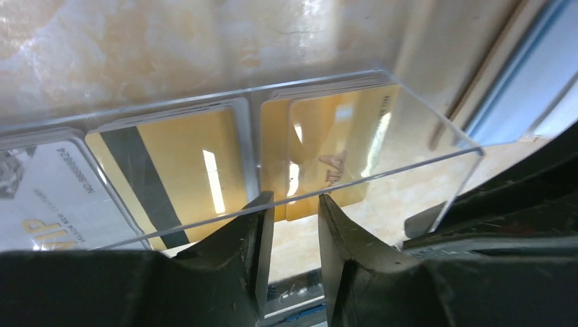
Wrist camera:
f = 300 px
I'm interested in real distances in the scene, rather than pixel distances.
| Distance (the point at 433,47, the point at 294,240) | 16.2 centimetres. |
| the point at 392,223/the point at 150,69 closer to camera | The point at 150,69. |
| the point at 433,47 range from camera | 14.4 centimetres. |
